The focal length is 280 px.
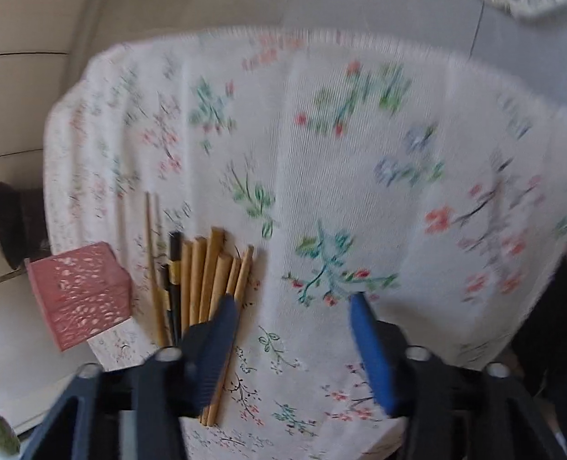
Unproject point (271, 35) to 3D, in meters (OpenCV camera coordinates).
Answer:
(-0.008, -0.108, 0.129)

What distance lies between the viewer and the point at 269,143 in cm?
13.6

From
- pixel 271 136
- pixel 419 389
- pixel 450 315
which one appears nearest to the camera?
pixel 419 389

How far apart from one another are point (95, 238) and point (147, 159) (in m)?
0.176

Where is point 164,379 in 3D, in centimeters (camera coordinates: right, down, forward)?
(-3.4, 4.2, 6.6)

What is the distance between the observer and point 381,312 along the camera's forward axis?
0.126 m

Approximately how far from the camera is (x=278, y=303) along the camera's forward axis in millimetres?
158

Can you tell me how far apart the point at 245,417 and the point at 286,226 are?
0.191 meters

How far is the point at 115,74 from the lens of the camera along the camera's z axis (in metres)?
0.200

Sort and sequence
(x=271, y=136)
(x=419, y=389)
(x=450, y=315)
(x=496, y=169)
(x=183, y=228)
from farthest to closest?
(x=183, y=228) → (x=271, y=136) → (x=450, y=315) → (x=496, y=169) → (x=419, y=389)

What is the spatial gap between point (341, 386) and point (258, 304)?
0.238 feet

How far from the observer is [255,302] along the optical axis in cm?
17.0

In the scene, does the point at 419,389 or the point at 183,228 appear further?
the point at 183,228

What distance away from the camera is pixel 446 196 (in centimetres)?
9.9

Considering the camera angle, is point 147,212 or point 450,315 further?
point 147,212

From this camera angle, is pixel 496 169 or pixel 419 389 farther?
pixel 496 169

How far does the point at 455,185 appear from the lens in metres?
0.096

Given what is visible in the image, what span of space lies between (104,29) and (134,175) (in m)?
1.034

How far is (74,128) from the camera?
0.275 m

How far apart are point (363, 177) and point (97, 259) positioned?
0.277 meters

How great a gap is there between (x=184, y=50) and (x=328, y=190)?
0.456 feet

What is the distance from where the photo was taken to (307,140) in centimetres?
12.5

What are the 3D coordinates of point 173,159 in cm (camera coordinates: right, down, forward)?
(-7.6, -4.8, 17.8)
